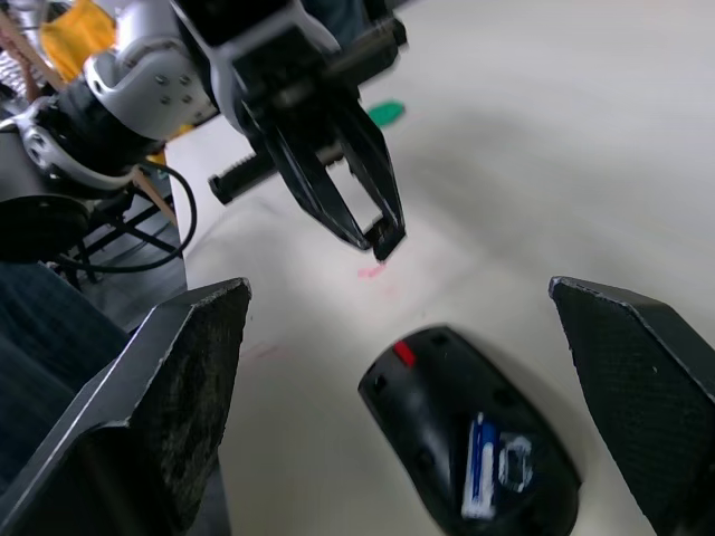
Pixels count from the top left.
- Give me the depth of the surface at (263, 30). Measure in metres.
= 0.185
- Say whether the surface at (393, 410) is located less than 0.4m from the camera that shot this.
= yes
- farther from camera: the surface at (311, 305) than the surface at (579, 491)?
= yes
